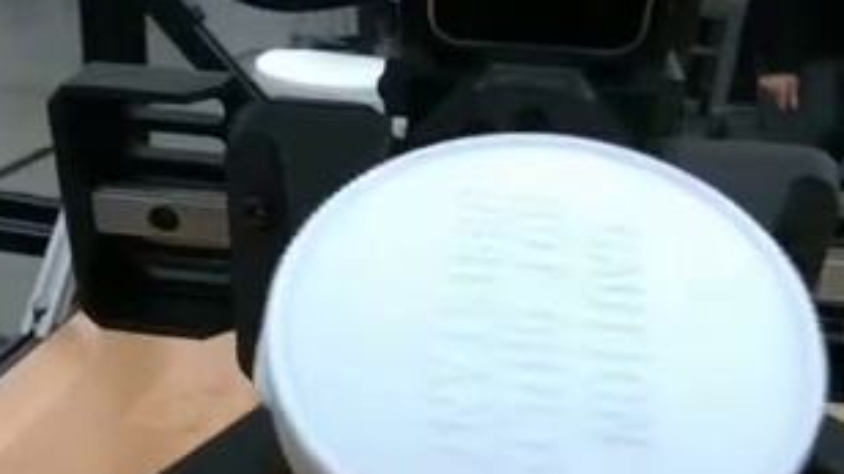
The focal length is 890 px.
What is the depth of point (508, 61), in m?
0.179
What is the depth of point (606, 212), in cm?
8.1
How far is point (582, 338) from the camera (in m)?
0.073
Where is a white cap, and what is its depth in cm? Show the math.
Pixel: (546, 371)
Endpoints: (276, 283), (804, 459)
Span in the image = √((804 − 276)² + (459 − 283)²) = 557 px
Physical span ≈ 4.4 cm
Distance = focal length × physical span ÷ span in the image = 890 × 4.4 ÷ 557 = 7.0 cm
